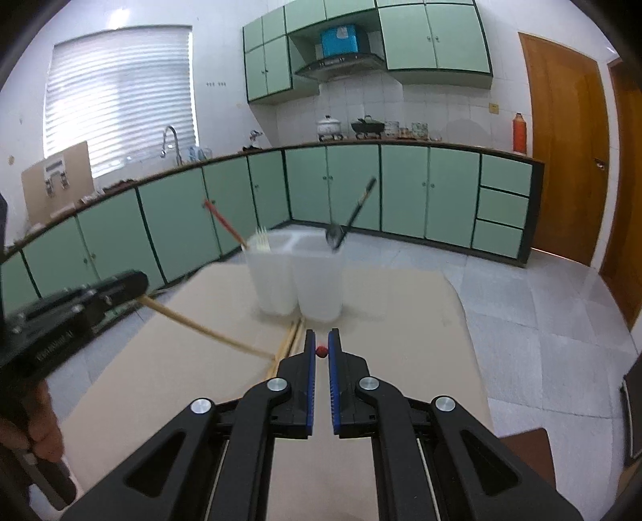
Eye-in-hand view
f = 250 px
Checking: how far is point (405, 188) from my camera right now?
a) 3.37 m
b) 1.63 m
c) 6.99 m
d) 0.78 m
b
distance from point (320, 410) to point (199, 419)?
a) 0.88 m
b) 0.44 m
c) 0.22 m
c
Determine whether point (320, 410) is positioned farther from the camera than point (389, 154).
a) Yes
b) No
b
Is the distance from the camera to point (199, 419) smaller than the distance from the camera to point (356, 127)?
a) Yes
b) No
a
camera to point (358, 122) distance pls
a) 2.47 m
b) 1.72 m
b
